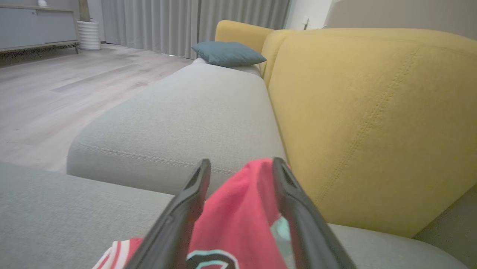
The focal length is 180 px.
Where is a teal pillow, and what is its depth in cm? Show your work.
Location: (227, 54)
Edges: (197, 53), (262, 56)
Apparent span = sqrt((262 - 197)**2 + (56 - 53)**2) = 65 px
Real span ~ 52.4 cm
Depth = focal length * real span / apparent span = 180 * 52.4 / 65 = 145.1 cm
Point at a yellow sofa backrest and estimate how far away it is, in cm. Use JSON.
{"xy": [373, 87], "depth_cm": 29.4}
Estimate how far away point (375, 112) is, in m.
0.29
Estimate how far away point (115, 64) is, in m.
2.16
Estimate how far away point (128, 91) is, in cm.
154.7
